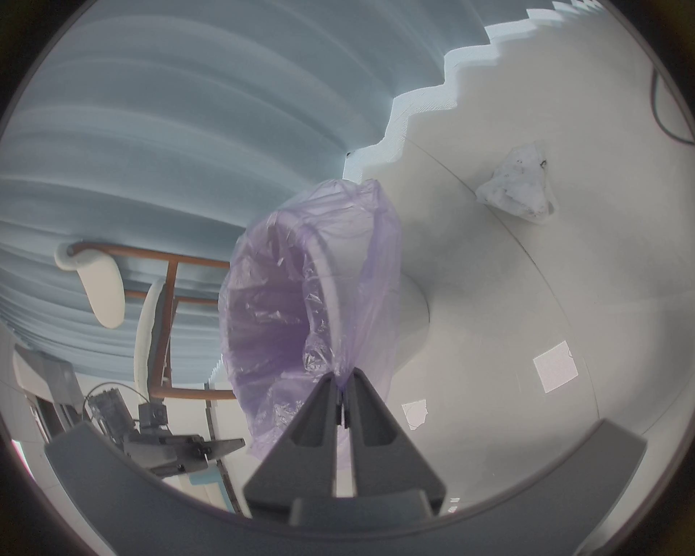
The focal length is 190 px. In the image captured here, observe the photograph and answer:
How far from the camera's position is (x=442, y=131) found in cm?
29.4

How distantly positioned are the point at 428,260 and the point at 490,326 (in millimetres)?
145

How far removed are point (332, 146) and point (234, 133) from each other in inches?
9.86

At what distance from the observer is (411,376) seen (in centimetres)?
29.4

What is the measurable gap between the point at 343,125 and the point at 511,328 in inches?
19.28

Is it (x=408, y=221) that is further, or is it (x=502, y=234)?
(x=408, y=221)

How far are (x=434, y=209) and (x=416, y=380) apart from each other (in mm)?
300

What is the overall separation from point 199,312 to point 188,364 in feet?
3.817

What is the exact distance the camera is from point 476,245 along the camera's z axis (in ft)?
0.816

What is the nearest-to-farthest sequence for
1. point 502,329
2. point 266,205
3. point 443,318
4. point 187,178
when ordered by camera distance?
point 502,329 < point 443,318 < point 187,178 < point 266,205

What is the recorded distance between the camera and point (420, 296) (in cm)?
30.4

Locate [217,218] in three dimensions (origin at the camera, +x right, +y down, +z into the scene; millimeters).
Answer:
(-341, -155, 420)

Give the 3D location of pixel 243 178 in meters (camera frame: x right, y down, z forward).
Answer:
(-0.279, -0.265, 0.430)

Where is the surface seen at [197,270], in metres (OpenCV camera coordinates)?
(-0.564, -0.028, 0.592)

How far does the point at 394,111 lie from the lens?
0.396 metres

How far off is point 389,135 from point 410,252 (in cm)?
32.4

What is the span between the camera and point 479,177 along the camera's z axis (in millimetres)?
246

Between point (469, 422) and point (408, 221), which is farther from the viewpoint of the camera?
point (408, 221)

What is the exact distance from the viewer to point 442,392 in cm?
25.0

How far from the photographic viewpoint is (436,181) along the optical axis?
0.307 m

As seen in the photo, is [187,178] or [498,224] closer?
[498,224]

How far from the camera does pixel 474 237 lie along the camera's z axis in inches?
9.89

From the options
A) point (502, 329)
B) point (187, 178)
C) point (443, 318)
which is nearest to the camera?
point (502, 329)
